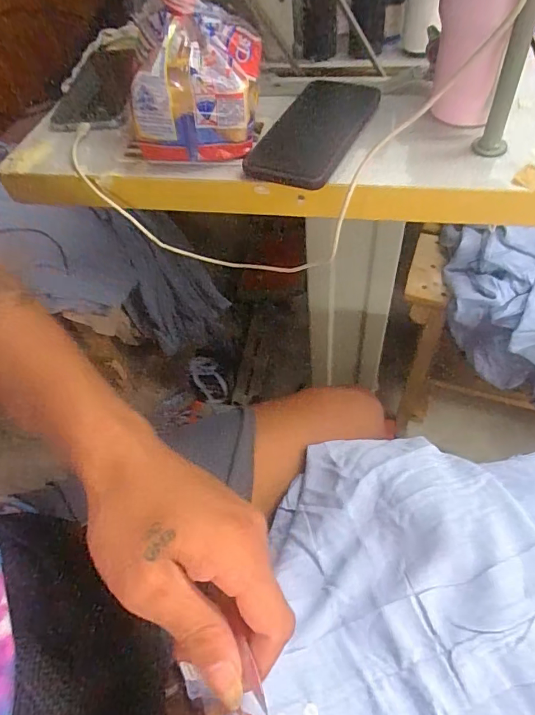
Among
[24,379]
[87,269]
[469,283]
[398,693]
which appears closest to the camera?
[24,379]

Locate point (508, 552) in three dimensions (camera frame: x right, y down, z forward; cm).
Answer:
(19.0, 15.2, 34.5)

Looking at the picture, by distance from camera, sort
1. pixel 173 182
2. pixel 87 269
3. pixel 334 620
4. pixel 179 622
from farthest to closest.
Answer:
pixel 87 269
pixel 173 182
pixel 334 620
pixel 179 622

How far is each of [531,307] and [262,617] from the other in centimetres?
55.3

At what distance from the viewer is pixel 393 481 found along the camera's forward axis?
41.2cm

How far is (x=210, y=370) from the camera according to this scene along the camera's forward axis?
0.993 meters

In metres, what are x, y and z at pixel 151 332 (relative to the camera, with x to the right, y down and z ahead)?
(-0.251, -0.055, 0.991)

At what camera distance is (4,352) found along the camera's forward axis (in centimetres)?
29.6

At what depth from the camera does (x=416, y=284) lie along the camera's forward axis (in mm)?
681

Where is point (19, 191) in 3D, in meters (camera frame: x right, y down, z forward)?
(-0.248, -0.166, 0.459)

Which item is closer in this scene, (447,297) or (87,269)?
(447,297)

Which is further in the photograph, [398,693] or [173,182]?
[173,182]

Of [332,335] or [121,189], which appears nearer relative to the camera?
[121,189]

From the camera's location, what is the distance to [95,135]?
0.470m

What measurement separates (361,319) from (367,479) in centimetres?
30.9

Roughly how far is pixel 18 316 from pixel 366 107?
36.8cm

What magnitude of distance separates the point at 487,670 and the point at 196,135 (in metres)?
0.482

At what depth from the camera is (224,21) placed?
0.396 meters

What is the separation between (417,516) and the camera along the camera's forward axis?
0.385 m

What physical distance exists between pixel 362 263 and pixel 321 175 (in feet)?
0.728

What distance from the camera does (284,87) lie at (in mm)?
486

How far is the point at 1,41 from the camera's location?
990 millimetres

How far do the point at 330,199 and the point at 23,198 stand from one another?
0.313 m
